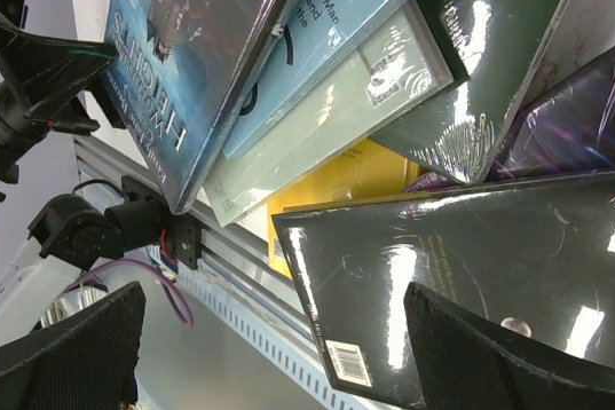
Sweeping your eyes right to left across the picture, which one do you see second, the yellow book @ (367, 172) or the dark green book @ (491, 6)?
the yellow book
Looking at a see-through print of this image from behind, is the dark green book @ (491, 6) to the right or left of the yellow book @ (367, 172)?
left
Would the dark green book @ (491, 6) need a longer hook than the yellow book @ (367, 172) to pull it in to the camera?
no
